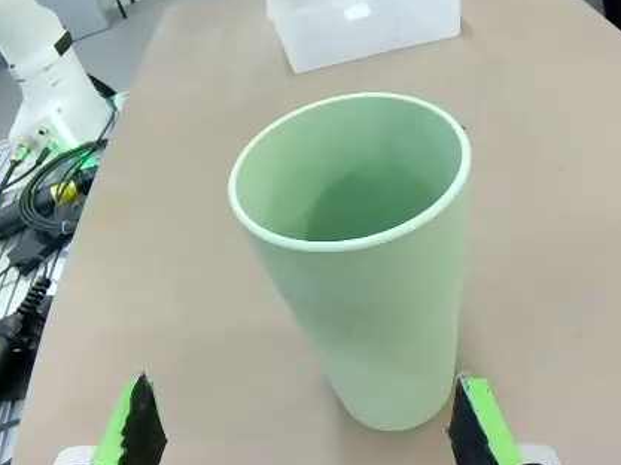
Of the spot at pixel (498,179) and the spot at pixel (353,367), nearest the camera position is the spot at pixel (353,367).
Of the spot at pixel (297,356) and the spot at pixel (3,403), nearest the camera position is the spot at pixel (297,356).
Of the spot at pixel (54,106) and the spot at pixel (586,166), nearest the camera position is the spot at pixel (586,166).
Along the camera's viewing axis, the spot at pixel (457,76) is 501 mm out.
